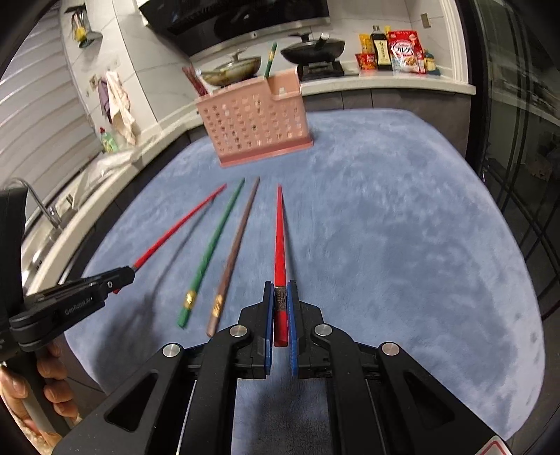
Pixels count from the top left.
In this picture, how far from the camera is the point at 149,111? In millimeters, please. Around 766 mm
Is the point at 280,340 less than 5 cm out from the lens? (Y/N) N
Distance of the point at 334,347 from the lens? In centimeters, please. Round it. Around 6 cm
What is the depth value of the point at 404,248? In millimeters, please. Around 182 mm
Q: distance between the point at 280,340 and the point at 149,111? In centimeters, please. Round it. Around 112 cm
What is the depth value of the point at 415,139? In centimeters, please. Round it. Around 31 cm
